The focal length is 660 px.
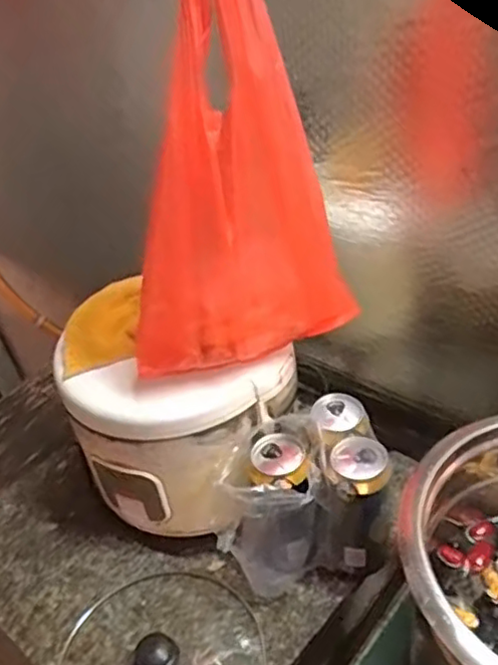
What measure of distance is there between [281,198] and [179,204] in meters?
0.086

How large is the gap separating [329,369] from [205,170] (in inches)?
19.19

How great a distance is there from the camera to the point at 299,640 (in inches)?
26.41

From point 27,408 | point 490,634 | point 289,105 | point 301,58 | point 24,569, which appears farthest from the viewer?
point 27,408

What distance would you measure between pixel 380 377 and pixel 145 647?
45.4 cm

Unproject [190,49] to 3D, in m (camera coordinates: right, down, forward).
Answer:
(-0.041, -0.197, 0.474)

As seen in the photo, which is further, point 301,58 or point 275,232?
point 301,58

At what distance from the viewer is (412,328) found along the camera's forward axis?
864mm

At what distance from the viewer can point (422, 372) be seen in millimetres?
873

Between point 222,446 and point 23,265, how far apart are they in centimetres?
113.9

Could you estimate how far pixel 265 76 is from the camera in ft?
1.646

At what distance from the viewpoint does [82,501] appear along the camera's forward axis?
83.0 centimetres

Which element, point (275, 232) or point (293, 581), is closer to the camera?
point (275, 232)

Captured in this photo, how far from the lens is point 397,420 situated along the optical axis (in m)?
0.928

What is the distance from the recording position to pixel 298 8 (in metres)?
0.663

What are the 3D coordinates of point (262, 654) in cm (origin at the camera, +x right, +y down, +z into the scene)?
(1.4, 33.3, 66.1)

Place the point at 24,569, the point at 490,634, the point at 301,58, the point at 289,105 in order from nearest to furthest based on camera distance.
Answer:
1. the point at 289,105
2. the point at 490,634
3. the point at 301,58
4. the point at 24,569

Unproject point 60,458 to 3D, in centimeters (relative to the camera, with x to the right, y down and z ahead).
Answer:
(-26.4, 17.7, 92.1)

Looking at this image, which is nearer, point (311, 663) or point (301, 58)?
point (301, 58)

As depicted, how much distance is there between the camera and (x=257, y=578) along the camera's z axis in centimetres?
71.9

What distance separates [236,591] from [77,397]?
11.18 inches

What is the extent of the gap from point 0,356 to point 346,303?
134.4 centimetres

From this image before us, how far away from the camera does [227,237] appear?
0.550 m
